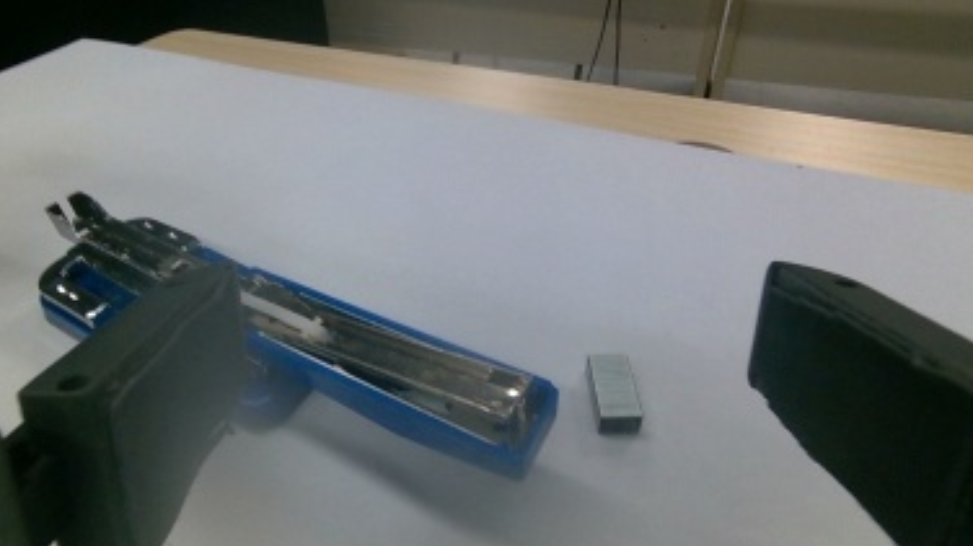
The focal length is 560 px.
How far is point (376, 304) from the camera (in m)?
0.221
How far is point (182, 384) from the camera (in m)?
0.070
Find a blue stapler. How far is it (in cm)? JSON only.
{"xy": [454, 399], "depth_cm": 13.9}
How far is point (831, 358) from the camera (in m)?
0.076
